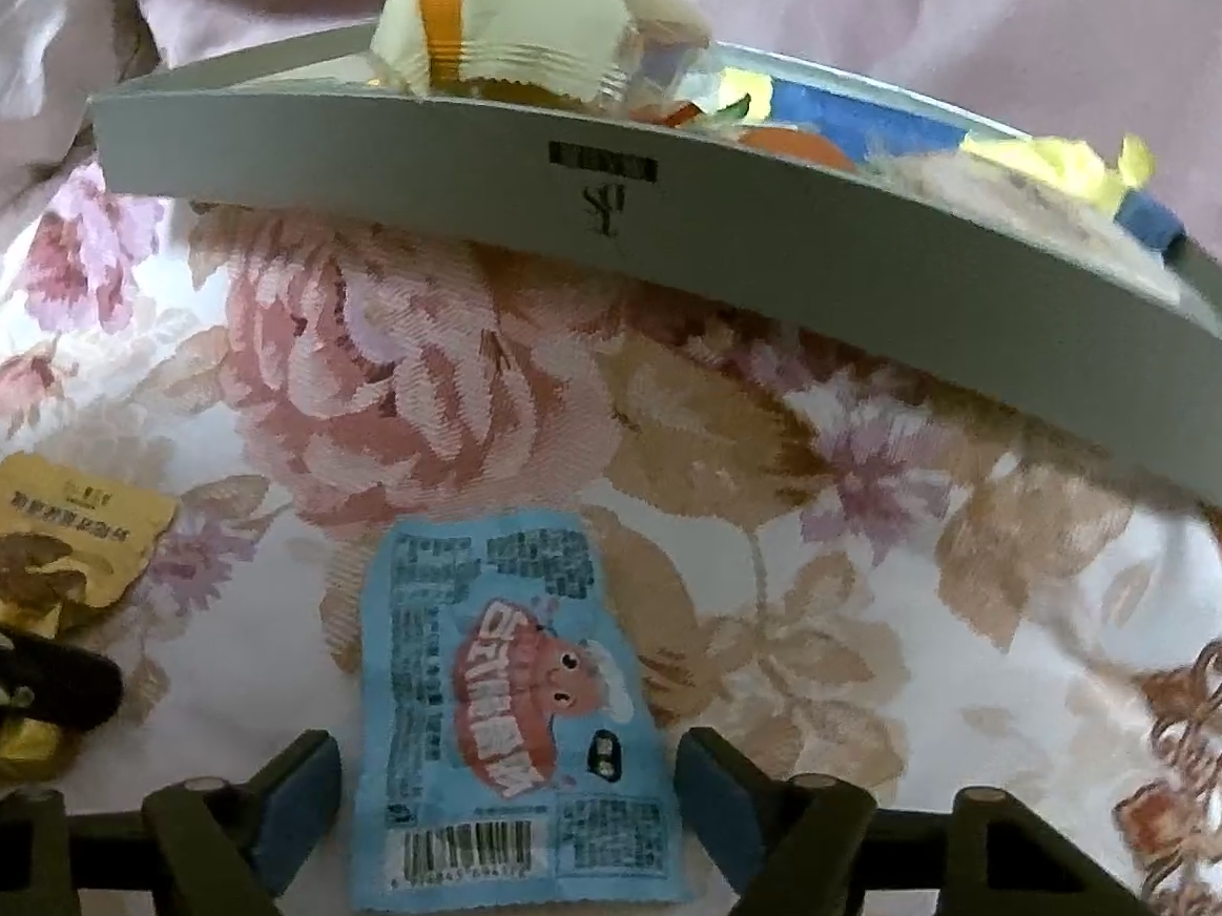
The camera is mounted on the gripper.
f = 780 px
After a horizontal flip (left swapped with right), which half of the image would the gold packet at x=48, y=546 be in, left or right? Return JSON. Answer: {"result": "right"}
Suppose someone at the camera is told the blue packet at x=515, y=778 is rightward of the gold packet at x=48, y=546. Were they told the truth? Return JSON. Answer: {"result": "yes"}
